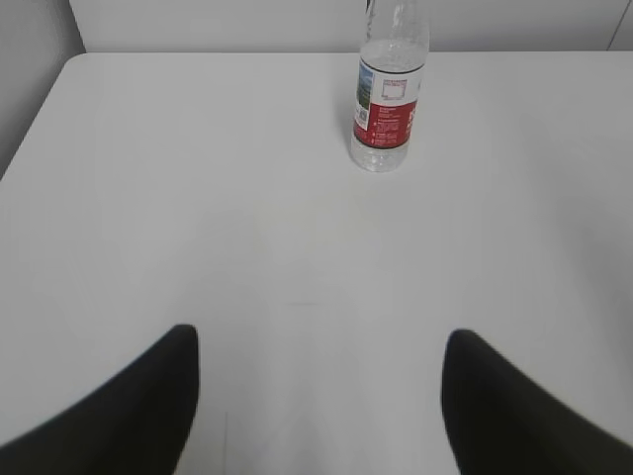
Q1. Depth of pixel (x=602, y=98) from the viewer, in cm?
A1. 59.8 centimeters, roughly.

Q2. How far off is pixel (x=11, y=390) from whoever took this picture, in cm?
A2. 33.6 centimeters or so.

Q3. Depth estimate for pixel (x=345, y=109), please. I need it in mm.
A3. Roughly 581 millimeters from the viewpoint.

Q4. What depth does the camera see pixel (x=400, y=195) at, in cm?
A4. The camera is 47.7 centimeters from pixel (x=400, y=195).

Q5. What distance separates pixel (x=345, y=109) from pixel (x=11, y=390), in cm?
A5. About 42.7 centimeters.

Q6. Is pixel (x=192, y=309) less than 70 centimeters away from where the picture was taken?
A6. Yes

